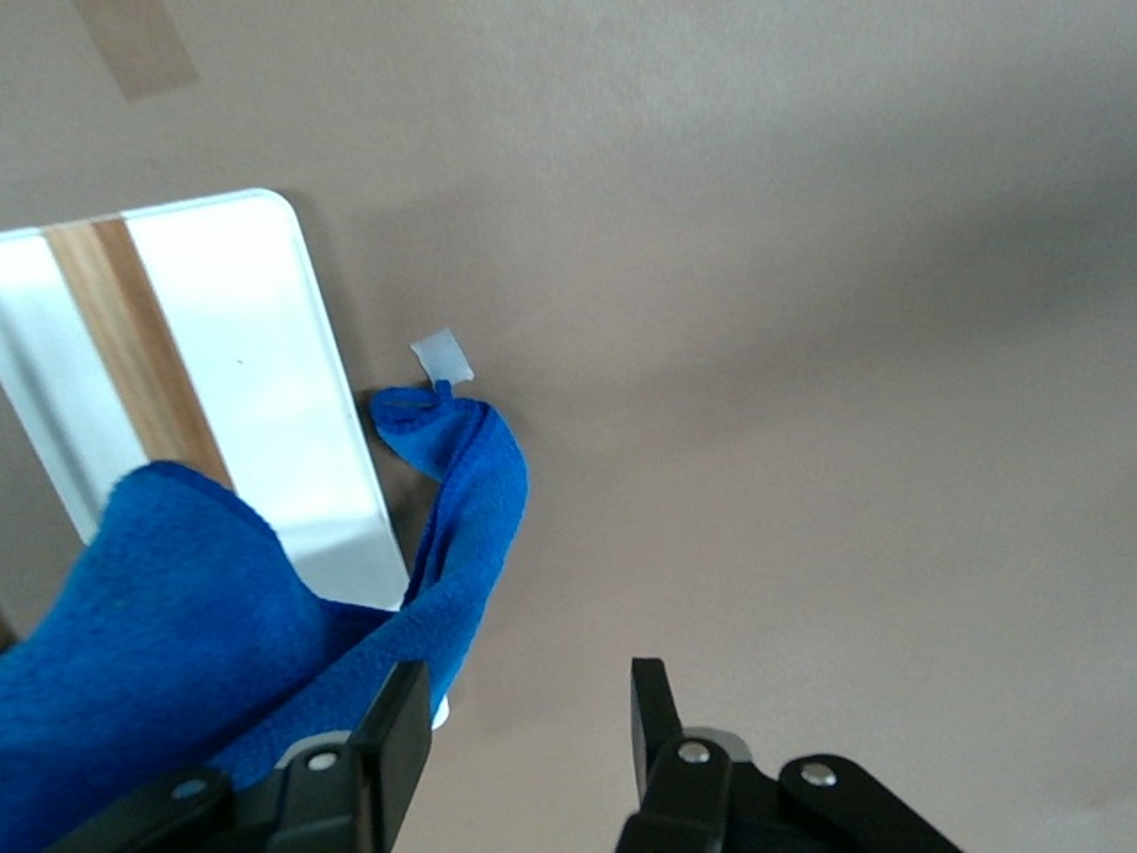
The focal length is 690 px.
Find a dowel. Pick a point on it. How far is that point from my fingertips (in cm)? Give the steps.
Where the fingertips would meet: at (530, 694), depth ≈ 16.4 cm
Dowel: at (125, 340), depth ≈ 14.2 cm
Ahead = object depth - fingertip depth = 14.2 - 16.4 = -2.2 cm
Right of the fingertips ≈ -8.3 cm
Down from the fingertips ≈ -8.2 cm
Straight-line distance = sqrt(ahead^2 + right^2 + down^2) = sqrt((-2.2)^2 + (-8.3)^2 + (-8.2)^2) = 11.9 cm
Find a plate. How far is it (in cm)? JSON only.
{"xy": [251, 356], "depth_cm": 25.0}
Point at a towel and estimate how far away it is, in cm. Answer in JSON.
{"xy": [198, 606], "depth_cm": 15.2}
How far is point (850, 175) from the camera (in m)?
0.292
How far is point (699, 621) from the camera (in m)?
0.350
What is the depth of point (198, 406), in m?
0.156
